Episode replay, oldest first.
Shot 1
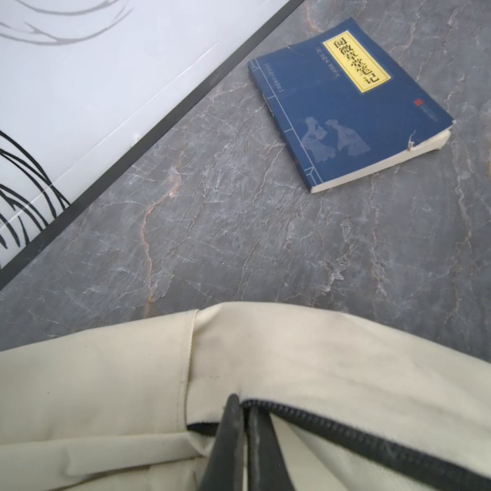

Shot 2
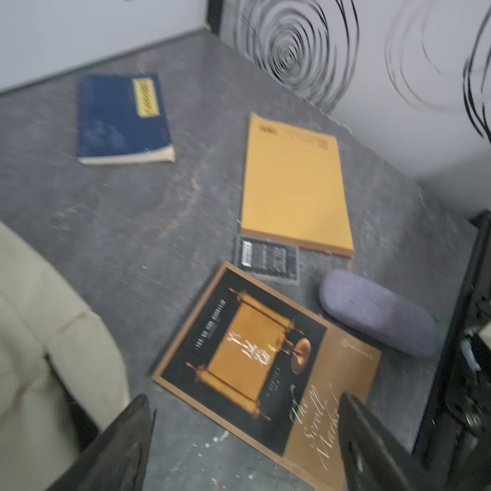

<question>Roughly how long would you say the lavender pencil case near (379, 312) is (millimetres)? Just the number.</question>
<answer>166</answer>
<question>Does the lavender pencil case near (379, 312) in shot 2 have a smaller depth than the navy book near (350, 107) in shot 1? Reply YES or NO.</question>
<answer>NO</answer>
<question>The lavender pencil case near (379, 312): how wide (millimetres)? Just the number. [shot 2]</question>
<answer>62</answer>
